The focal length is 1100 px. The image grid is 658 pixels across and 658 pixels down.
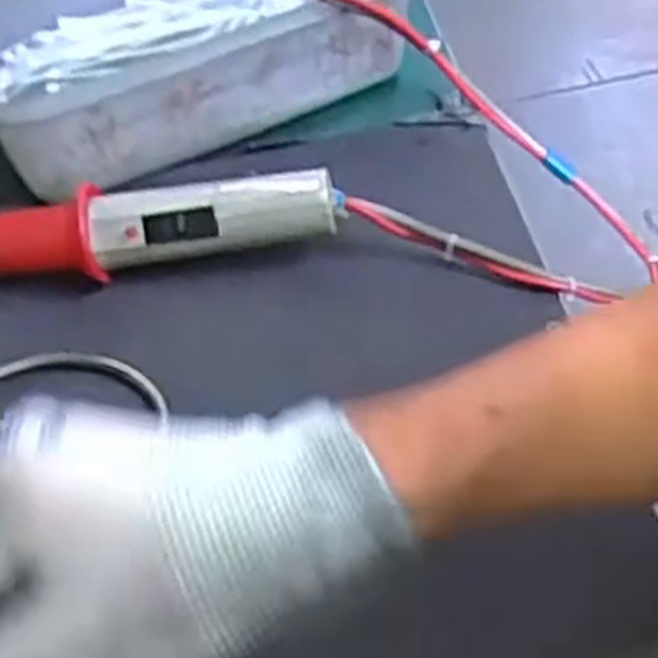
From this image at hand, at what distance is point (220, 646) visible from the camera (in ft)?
0.90

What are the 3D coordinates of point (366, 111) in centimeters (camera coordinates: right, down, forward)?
(2.0, -11.7, 59.1)

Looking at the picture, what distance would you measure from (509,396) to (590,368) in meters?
0.03

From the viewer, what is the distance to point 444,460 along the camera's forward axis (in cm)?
29.4

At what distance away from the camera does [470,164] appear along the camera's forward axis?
1.849 ft

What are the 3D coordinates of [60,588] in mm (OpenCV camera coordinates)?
(-64, 62, 269)

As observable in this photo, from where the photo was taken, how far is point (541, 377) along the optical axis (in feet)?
1.03

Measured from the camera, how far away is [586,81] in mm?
1973

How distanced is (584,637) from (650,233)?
142.5 cm

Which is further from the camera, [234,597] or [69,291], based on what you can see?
[69,291]

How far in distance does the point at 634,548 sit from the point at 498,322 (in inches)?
5.62

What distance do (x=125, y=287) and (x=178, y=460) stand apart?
23.2cm

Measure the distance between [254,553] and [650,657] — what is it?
171 mm

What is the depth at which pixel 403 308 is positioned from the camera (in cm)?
50.9

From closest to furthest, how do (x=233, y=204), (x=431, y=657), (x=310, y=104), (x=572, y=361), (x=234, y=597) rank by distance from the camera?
(x=234, y=597), (x=572, y=361), (x=431, y=657), (x=233, y=204), (x=310, y=104)

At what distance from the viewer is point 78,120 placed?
512 mm

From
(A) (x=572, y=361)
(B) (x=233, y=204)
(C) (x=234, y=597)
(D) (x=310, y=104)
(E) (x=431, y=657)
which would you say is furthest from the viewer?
(D) (x=310, y=104)

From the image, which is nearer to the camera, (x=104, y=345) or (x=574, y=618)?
(x=574, y=618)

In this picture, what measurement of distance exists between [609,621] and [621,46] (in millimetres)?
1822

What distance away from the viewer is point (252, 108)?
1.841 feet

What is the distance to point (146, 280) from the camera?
0.51 meters

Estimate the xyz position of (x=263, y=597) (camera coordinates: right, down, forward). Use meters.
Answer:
(-0.016, 0.067, 0.278)

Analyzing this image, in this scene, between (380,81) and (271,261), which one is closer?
(271,261)
